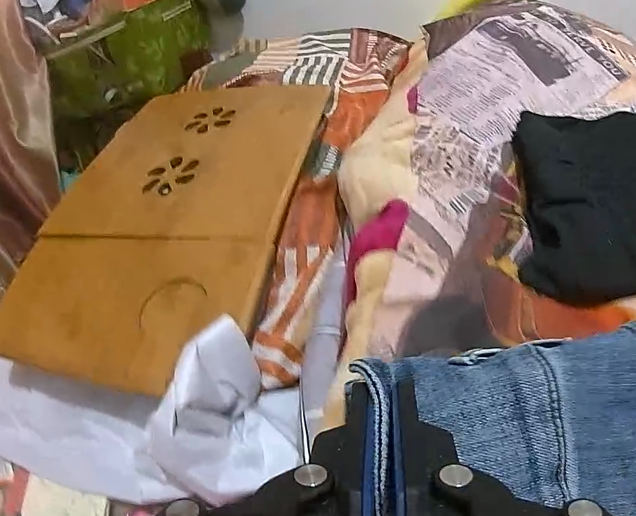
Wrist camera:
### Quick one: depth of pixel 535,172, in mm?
Estimated at 382 mm.

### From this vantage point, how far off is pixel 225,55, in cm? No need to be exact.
Looks like 95 cm.

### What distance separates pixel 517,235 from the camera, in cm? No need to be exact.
35 cm, roughly.

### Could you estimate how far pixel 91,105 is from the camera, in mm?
1256 mm or so.

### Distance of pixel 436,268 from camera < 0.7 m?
yes

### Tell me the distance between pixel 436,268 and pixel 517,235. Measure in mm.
Close to 120 mm.

